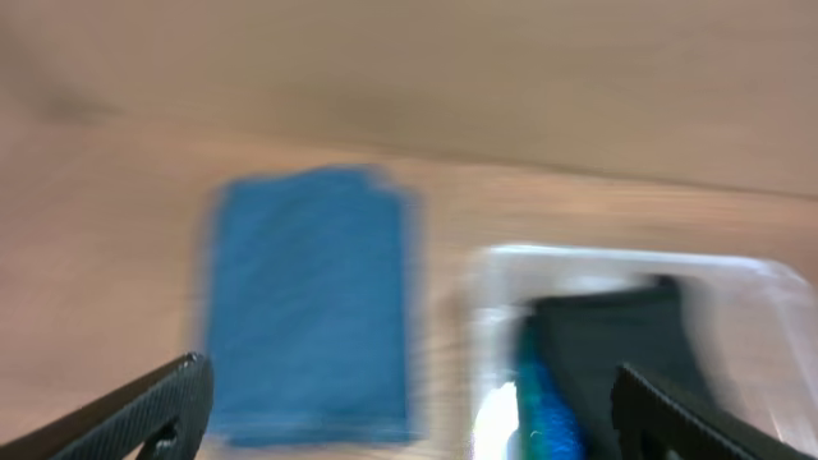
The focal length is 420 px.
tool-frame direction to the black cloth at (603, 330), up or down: Down.
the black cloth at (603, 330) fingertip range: 0.371 m.
